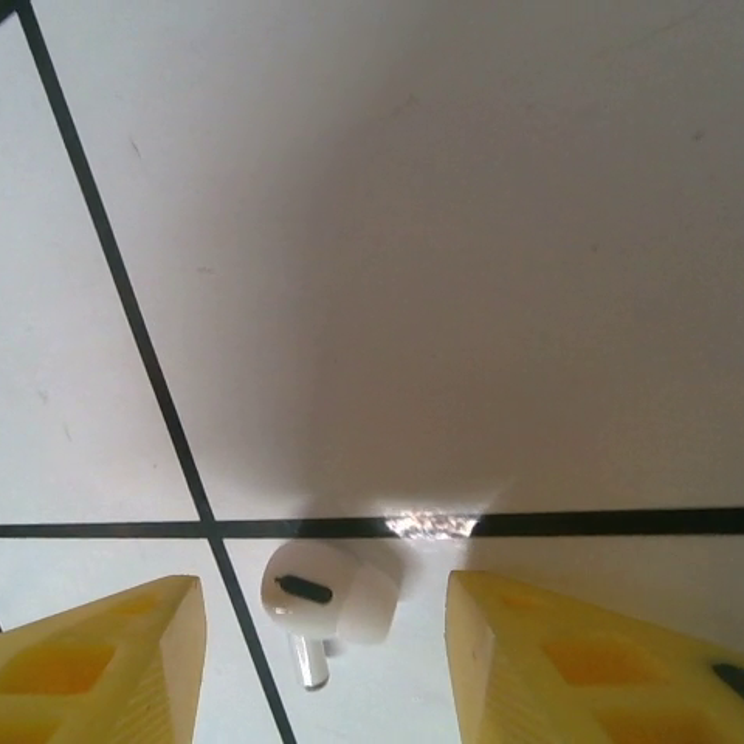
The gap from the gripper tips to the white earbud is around 1.0 centimetres.
